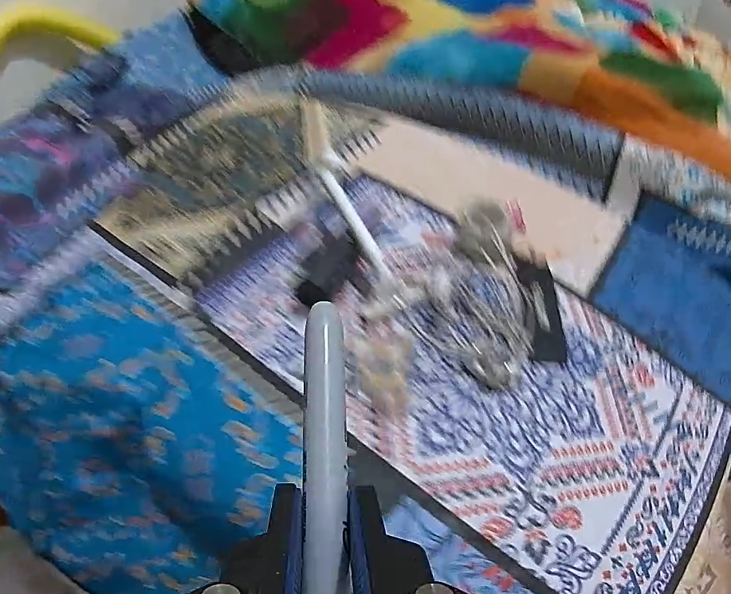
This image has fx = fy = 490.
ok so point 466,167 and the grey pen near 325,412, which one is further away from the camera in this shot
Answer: Farther: point 466,167
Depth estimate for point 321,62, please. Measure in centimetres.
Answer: Point 321,62 sits about 60.2 centimetres away.
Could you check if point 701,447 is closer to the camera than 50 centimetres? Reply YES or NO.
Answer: YES
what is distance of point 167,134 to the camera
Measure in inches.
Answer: I'd estimate 17.5 inches.
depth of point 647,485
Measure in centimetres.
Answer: 22.9 centimetres from the camera.
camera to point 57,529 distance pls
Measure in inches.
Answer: The camera is 10.5 inches from point 57,529.
